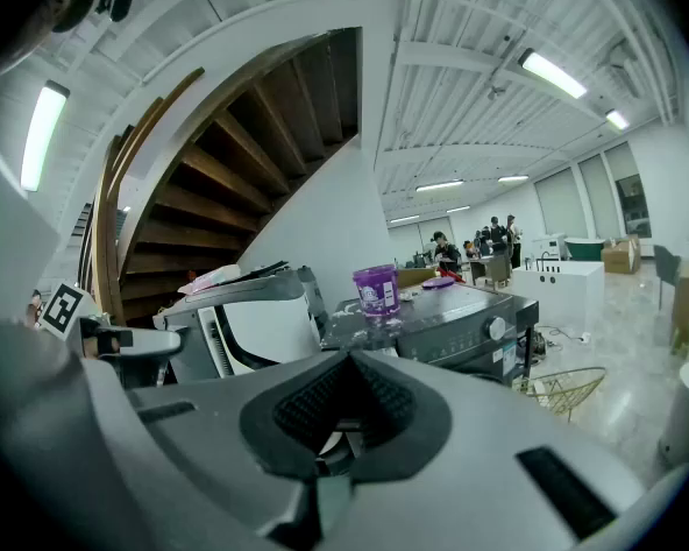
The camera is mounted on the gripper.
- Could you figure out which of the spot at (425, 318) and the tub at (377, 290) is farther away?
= tub at (377, 290)
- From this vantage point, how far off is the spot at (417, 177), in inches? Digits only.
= 130.2
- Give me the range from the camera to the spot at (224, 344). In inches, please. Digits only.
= 21.6
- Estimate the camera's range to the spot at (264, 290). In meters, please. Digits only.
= 0.622
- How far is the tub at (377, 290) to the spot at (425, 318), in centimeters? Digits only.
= 18.2
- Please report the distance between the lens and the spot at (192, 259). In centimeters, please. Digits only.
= 132.5
